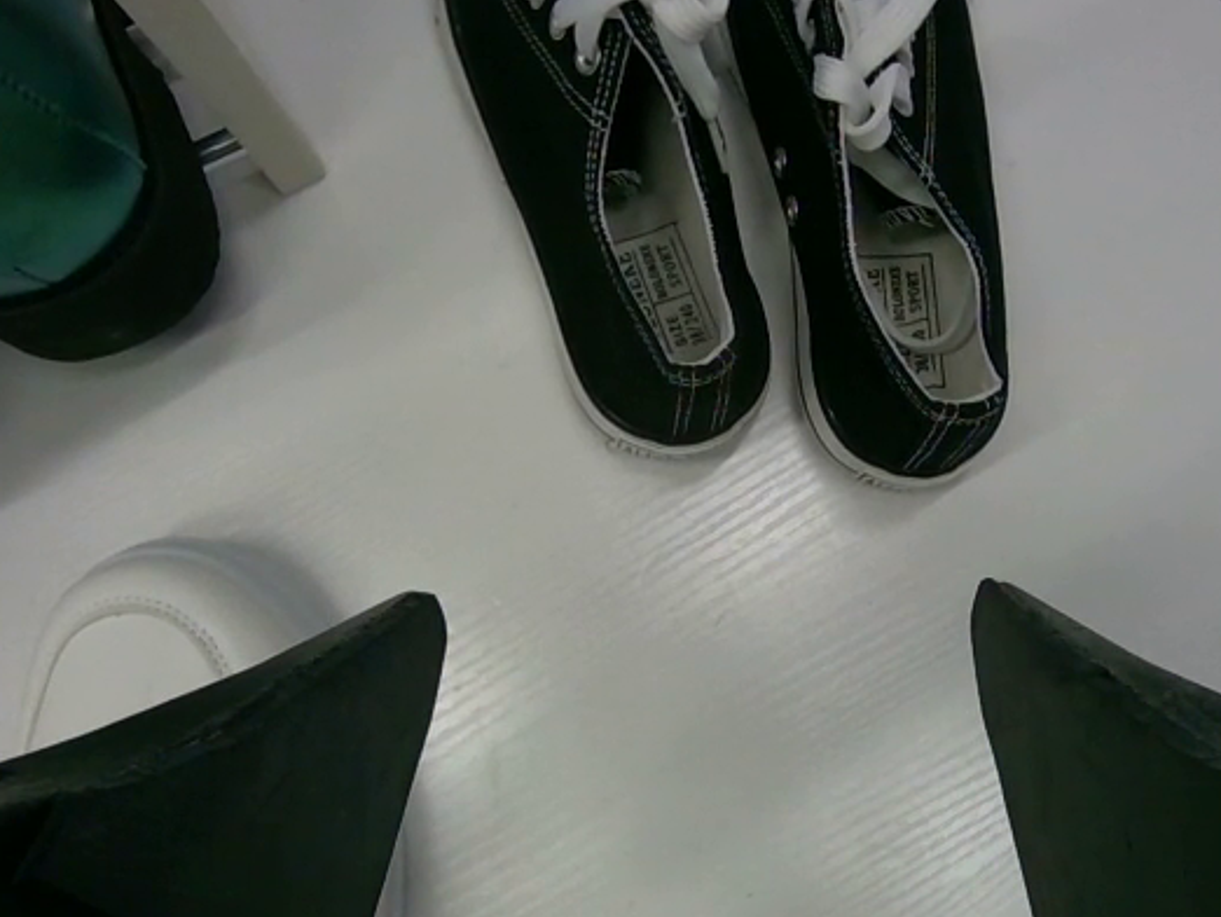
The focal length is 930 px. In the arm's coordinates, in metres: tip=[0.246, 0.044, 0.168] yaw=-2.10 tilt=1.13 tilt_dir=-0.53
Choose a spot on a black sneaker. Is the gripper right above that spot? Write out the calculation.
Black sneaker: pixel (850, 17)
Going straight down, the gripper lands at: (715, 671)
Error right in the picture ≈ 0.036 m
Error up in the picture ≈ 0.161 m
Picture right, in the arm's axes = (cos(yaw), sin(yaw)) = (cos(-2.10), sin(-2.10)) = (-0.505, -0.863)
Picture up, in the arm's axes = (-sin(yaw), cos(yaw)) = (0.863, -0.505)
Move = error right × picture right + error up × picture up = 0.036 × (-0.505, -0.863) + 0.161 × (0.863, -0.505) = (0.121, -0.112) m
Goal = tip + move = (0.246, 0.044) + (0.121, -0.112) = (0.367, -0.068) m
Length of the move = √(0.121² + (-0.112)²) = 0.165 m
Lined up (within 0.02 m)? 0.165 ≥ 0.02, so no
